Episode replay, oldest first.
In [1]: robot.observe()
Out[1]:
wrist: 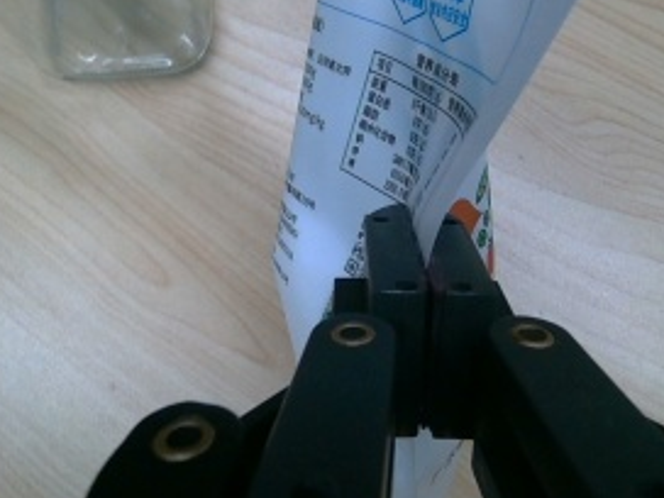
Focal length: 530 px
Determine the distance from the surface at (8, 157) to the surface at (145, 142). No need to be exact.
5cm.

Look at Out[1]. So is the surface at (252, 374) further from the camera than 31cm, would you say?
No.

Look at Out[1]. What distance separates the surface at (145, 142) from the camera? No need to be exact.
22cm.

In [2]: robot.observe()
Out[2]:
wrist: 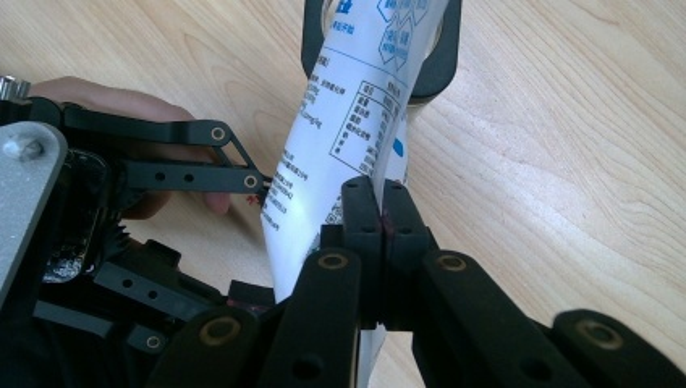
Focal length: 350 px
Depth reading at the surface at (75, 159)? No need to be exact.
12cm.

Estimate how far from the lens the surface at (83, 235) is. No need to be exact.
12cm.

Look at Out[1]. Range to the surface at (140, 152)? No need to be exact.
22cm.

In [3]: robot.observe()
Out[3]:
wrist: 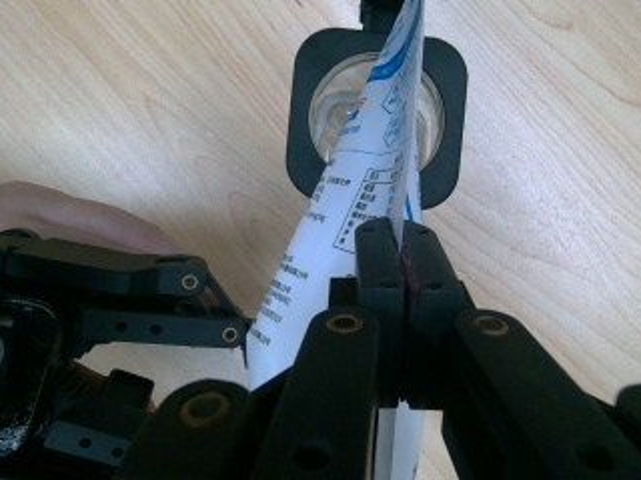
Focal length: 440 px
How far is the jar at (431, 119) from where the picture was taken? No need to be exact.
18cm.

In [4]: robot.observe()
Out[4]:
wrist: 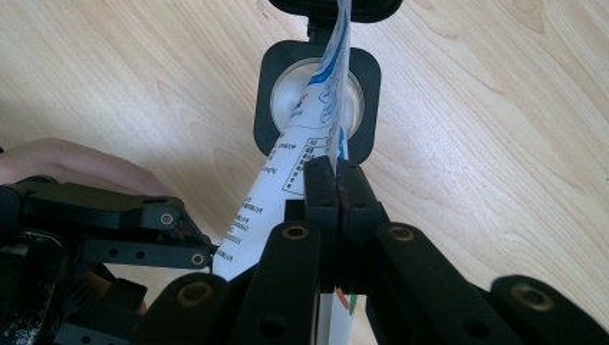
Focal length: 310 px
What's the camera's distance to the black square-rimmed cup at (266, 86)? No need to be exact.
19cm.

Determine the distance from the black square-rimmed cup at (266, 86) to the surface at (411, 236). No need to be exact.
14cm.

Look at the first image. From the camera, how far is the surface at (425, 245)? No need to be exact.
10cm.

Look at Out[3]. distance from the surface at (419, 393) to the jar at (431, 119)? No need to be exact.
13cm.

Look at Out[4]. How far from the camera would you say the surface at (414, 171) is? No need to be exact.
27cm.

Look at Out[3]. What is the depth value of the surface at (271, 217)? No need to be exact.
27cm.

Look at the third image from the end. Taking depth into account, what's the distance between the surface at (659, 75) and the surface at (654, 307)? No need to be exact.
16cm.

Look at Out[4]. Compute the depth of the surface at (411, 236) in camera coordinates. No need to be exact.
7cm.

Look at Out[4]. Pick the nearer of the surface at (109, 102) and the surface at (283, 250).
The surface at (283, 250).

